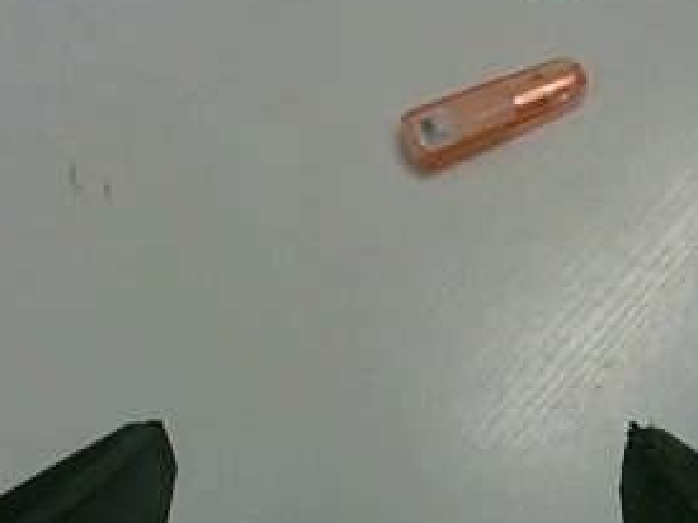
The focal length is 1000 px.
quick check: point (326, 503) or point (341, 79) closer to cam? That would be point (326, 503).
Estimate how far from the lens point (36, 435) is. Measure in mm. The depth is 414 millimetres.
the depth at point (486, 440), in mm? Point (486, 440) sits about 398 millimetres away.
